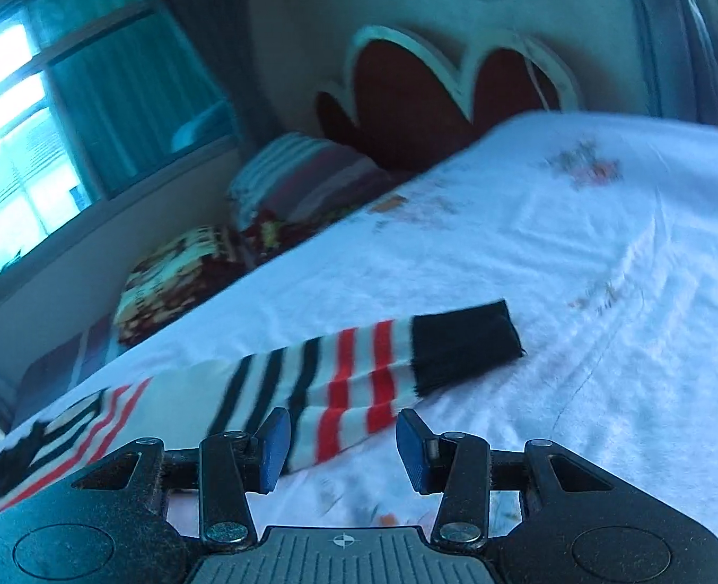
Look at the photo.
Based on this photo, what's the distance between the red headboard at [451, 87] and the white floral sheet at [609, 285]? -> Around 101.3 cm
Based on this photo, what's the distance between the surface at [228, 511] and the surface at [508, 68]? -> Around 110.6 cm
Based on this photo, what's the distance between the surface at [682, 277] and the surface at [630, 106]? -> Around 70.9 cm
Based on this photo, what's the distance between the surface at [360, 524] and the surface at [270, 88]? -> Around 195.9 cm
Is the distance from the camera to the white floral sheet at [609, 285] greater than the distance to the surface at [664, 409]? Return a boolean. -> True
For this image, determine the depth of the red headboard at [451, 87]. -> Around 107.7 cm
